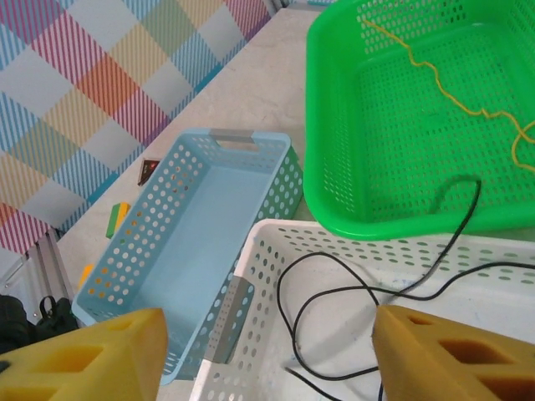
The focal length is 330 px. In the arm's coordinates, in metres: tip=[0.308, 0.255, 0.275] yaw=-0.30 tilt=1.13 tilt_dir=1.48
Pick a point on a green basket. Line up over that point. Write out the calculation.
Green basket: at (334, 125)
Spot straight below the gripper: (389, 400)
Error right in the picture ~ 0.007 m (measured in the arm's xy plane; from this camera angle, the point appears left of the landing spot)
Error up in the picture ~ 0.283 m
Picture right, in the arm's axes = (cos(yaw), sin(yaw)) = (cos(-0.30), sin(-0.30)) = (0.955, -0.296)
Picture up, in the arm's axes = (-sin(yaw), cos(yaw)) = (0.296, 0.955)
Move = error right * picture right + error up * picture up = 0.007 * (0.955, -0.296) + 0.283 * (0.296, 0.955) = (0.090, 0.268) m
Goal = tip + move = (0.308, 0.255) + (0.090, 0.268) = (0.398, 0.523) m
Distance to move = sqrt(0.090**2 + 0.268**2) = 0.283 m
Lined up before moving (within 0.02 m)? 0.283 >= 0.02, so no
